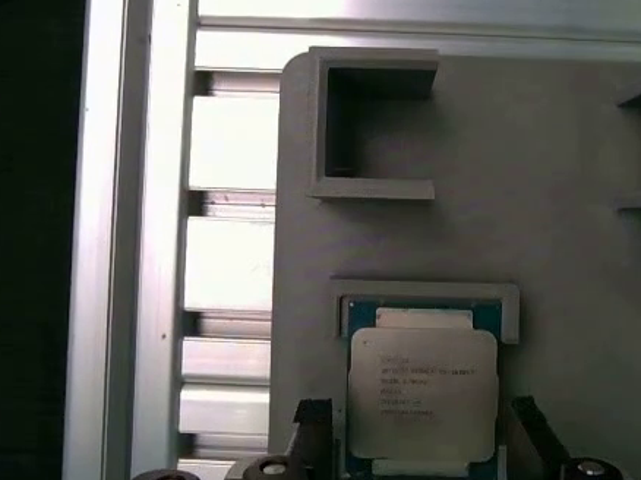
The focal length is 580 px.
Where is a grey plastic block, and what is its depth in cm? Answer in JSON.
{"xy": [353, 78], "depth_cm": 15.9}
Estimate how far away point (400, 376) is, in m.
0.168
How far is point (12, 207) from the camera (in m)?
1.038
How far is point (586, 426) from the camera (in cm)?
18.3
